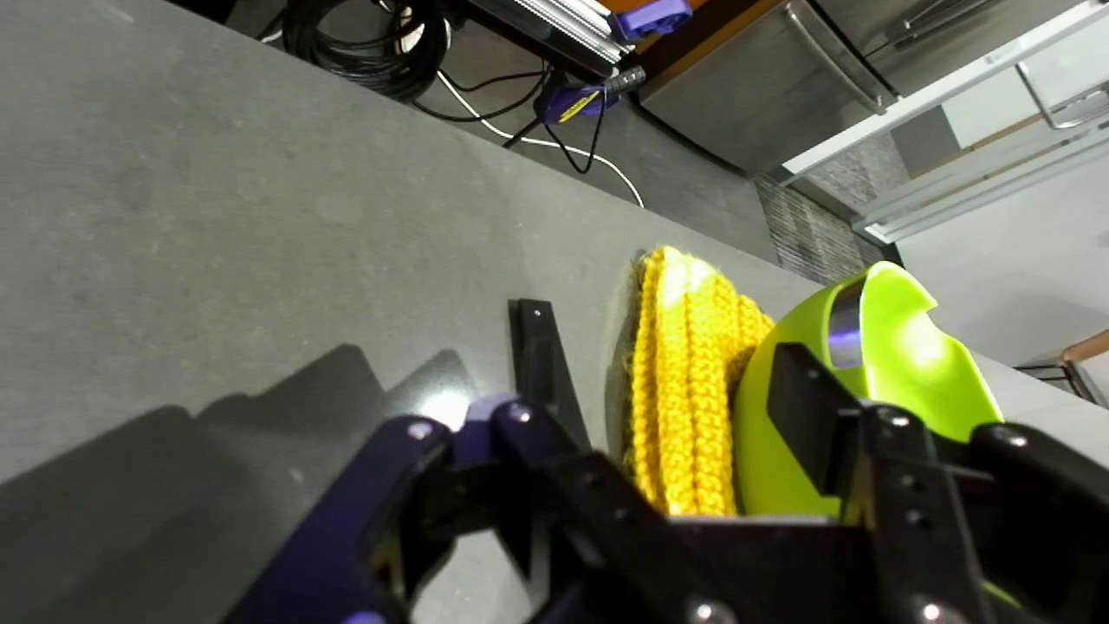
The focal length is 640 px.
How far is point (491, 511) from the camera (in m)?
0.117
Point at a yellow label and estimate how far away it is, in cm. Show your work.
Location: (583, 102)
Opposite edges: (559, 122), (596, 91)
Size in the image = √((596 - 559)² + (122 - 91)²) = 48 px
Actual size ≈ 5.1 cm
Depth = focal length × actual size / size in the image = 640 × 5.1 / 48 = 68.0 cm
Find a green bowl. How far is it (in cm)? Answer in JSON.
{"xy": [860, 323], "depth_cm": 25.7}
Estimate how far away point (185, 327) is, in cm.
16.9
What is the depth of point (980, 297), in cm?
378.3
